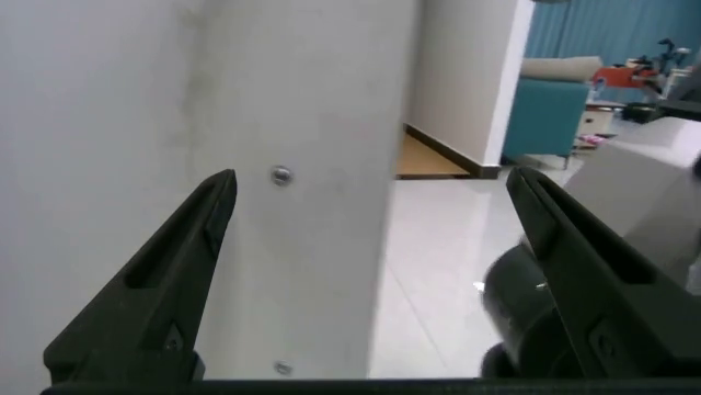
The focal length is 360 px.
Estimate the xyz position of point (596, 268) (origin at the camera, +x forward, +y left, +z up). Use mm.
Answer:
(85, -59, -16)

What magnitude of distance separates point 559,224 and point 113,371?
0.110m

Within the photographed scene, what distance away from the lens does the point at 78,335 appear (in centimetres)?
6.8

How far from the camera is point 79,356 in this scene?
6.4 cm

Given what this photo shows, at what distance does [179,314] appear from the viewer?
8.3 cm

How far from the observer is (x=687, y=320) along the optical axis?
0.070 m

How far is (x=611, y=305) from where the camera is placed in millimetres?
79

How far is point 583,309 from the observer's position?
3.56 inches

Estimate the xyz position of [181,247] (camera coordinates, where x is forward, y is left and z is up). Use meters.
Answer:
(0.091, 0.043, -0.012)

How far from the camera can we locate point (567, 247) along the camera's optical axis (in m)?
0.096

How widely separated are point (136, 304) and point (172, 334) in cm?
1.1

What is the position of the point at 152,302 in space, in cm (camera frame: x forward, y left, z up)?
(7.4, 4.1, -2.1)

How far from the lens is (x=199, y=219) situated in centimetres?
10.0

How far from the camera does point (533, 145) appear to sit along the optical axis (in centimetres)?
246.6
